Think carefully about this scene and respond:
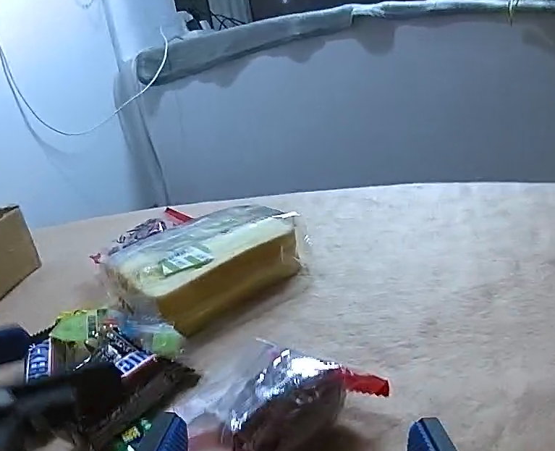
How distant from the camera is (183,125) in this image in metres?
0.865

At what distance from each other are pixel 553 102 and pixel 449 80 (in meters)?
0.197

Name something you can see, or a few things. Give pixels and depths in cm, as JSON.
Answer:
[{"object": "tan tablecloth", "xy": [543, 359], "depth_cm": 16.7}]

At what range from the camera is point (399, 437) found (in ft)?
0.487

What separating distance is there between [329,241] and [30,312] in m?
0.239

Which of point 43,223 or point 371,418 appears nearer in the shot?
point 371,418

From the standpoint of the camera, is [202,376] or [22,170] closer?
[202,376]

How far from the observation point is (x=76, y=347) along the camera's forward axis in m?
0.219

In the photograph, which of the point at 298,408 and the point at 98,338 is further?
the point at 98,338

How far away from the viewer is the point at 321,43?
0.746m

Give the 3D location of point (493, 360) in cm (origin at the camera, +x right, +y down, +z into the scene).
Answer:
(9.6, 5.7, 17.4)

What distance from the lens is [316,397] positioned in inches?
5.62

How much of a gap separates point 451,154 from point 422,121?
7.9 centimetres

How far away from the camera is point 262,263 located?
0.264m

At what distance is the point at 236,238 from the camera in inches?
10.61

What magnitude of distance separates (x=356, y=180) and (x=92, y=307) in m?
0.611

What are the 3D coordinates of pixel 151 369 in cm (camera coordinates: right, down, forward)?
(-5.7, 6.2, 18.6)

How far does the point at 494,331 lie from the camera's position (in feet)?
0.633
